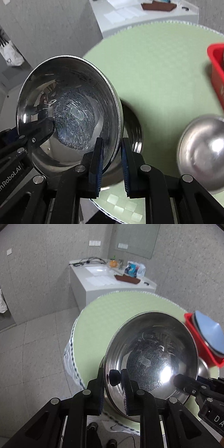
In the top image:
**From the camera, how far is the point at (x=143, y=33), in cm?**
37.4 cm.

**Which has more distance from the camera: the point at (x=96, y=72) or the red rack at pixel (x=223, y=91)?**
The red rack at pixel (x=223, y=91).

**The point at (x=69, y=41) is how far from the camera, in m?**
1.598 m.

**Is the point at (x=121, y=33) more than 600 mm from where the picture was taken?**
No.

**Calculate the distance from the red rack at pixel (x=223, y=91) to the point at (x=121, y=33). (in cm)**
35.4 cm.

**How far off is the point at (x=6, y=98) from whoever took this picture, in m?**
1.913 m.

